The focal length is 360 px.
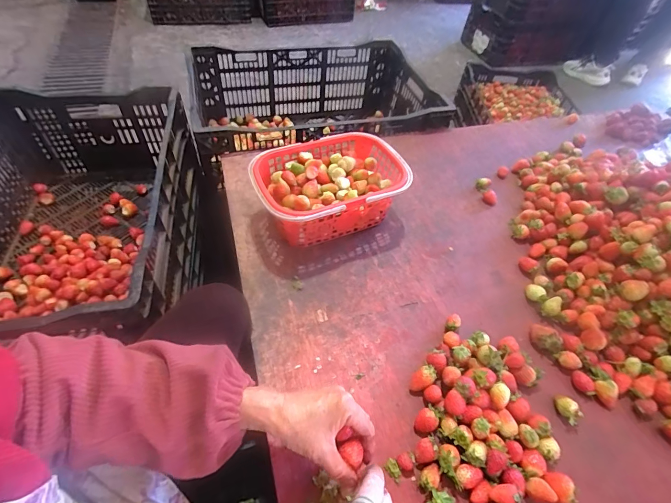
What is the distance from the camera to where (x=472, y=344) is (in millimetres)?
480

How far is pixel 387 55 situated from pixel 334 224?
0.716 m

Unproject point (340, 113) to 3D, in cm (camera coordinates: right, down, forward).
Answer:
(1.4, -43.9, 114.2)

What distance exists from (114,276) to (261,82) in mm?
638

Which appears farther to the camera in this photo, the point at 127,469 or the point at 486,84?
the point at 486,84

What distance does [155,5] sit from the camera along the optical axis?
6.194 ft

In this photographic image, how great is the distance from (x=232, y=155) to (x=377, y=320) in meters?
0.457

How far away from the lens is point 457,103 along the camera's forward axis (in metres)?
1.491

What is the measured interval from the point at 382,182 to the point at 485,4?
1795 mm

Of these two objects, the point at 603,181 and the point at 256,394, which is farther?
the point at 603,181

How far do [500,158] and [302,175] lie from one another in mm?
449

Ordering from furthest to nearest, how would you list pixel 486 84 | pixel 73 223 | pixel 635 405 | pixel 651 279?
1. pixel 486 84
2. pixel 73 223
3. pixel 651 279
4. pixel 635 405

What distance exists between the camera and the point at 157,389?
323mm

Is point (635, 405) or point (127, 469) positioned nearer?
point (127, 469)

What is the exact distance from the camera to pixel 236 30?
6.689ft

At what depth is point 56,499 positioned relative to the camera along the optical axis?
257 mm

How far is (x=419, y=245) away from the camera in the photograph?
61.2 cm

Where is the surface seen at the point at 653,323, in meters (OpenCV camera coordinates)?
(0.433, 0.099, 0.492)

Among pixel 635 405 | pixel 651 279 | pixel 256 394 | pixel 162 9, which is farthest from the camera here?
pixel 162 9

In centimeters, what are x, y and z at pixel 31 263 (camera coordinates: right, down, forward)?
(-59.7, 2.3, 70.8)

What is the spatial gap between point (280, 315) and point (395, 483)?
9.80 inches

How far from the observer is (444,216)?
0.664 meters

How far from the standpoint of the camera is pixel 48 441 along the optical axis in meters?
0.288
